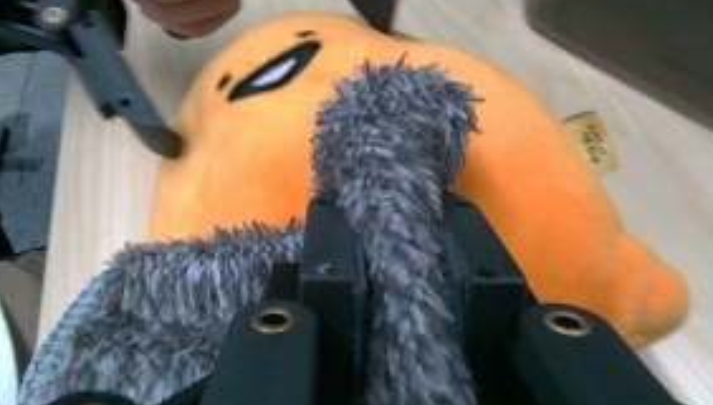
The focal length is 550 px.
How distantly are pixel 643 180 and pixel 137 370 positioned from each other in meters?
0.214

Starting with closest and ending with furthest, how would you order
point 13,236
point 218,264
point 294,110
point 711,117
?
point 218,264
point 294,110
point 711,117
point 13,236

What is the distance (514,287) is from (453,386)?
0.049 feet

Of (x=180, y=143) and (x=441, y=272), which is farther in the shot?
(x=180, y=143)

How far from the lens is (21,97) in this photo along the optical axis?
57.81 inches

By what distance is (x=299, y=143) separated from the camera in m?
0.130

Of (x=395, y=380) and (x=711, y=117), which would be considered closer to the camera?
(x=395, y=380)

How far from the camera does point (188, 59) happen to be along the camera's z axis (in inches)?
12.55

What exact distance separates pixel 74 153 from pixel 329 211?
0.764ft

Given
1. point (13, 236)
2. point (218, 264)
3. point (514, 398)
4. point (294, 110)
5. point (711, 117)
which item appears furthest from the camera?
point (13, 236)

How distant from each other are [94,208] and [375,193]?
203 mm

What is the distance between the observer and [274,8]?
34.7cm

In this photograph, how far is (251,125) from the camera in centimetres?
13.9

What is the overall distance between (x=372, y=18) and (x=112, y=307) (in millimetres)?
121

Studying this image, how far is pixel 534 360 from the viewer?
6.5cm

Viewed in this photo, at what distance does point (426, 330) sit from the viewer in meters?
0.072

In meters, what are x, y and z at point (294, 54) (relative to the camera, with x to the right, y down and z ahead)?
(-0.018, -0.042, 0.156)

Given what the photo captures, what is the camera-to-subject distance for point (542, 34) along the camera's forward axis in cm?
30.0

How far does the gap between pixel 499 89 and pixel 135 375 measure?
107mm

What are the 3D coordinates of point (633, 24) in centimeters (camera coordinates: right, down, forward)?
(14.5, -9.4, 29.2)

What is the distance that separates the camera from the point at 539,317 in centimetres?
7.1

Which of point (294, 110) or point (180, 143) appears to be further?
point (180, 143)

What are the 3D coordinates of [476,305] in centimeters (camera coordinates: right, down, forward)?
(1.6, 1.3, 7.3)
